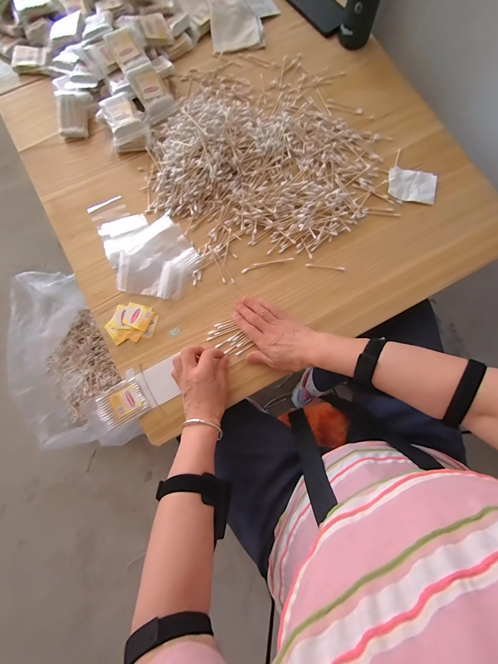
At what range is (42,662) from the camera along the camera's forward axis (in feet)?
3.123

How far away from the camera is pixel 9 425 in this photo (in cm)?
130.0

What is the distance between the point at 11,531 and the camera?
957mm

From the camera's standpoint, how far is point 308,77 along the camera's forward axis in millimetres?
558

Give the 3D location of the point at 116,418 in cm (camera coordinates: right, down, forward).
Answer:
(-21.1, 13.8, 45.1)

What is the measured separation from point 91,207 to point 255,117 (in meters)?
0.349

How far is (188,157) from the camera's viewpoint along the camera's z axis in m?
0.488

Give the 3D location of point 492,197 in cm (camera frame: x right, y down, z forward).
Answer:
(41.7, -23.1, 48.4)

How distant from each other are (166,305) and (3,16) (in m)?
0.676

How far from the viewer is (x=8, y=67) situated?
58.1 centimetres

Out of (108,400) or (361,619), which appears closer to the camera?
(361,619)

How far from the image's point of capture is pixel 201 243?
514 millimetres

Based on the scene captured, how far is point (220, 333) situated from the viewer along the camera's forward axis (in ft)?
1.572

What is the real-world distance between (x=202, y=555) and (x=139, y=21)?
0.870 metres

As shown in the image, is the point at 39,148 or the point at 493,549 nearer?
the point at 493,549

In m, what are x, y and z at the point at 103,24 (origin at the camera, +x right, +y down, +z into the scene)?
(-0.277, -0.584, 0.537)

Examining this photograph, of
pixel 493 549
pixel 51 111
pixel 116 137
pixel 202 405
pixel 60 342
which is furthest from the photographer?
pixel 60 342

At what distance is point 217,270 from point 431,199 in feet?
1.292

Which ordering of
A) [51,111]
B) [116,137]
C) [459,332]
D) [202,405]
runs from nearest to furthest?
[202,405] → [116,137] → [51,111] → [459,332]

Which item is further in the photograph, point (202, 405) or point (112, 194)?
point (112, 194)

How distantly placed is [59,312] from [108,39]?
65.3cm

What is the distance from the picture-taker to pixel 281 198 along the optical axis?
501 millimetres

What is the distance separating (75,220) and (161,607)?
57.3cm
